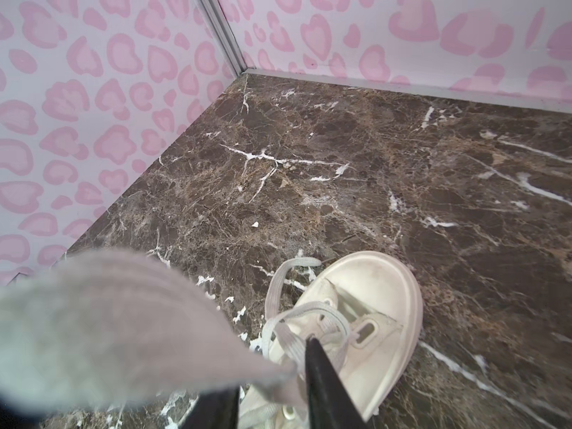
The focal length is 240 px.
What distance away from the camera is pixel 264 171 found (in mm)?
402

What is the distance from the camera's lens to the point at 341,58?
459mm

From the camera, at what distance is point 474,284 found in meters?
0.223

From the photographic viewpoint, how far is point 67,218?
0.551 meters

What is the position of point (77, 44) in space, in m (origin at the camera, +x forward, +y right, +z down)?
(0.454, -0.416, -0.317)

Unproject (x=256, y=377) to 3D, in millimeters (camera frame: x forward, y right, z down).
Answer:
(70, -9, 45)

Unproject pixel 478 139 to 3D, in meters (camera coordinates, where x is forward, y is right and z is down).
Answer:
(0.295, 0.224, -0.082)

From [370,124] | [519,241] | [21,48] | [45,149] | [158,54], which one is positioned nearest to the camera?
[519,241]

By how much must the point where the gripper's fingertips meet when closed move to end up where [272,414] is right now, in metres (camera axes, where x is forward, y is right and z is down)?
(0.056, -0.002, 0.067)

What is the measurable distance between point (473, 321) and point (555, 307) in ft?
0.183

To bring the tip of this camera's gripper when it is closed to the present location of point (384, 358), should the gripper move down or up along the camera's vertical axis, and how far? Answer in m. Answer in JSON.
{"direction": "down", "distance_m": 0.048}

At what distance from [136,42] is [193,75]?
0.458 ft

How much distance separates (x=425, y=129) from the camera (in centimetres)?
33.0

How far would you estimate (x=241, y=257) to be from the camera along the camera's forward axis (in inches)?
12.88

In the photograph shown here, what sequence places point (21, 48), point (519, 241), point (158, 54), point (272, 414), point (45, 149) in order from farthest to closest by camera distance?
point (158, 54), point (45, 149), point (21, 48), point (519, 241), point (272, 414)

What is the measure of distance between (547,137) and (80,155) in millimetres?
789

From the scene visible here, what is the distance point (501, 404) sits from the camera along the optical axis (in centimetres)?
18.1

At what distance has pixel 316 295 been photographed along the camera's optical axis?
22.2cm

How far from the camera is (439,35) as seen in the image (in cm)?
33.6

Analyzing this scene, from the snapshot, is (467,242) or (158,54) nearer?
(467,242)

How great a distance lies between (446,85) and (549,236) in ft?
0.812

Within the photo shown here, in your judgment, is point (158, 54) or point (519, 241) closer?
point (519, 241)

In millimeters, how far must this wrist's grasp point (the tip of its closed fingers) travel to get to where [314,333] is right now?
103

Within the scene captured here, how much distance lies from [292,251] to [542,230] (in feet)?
0.771

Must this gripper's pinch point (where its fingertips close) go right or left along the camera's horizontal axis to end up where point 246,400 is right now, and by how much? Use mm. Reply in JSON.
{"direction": "left", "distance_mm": 21}

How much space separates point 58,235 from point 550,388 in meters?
0.832

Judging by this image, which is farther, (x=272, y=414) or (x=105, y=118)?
(x=105, y=118)
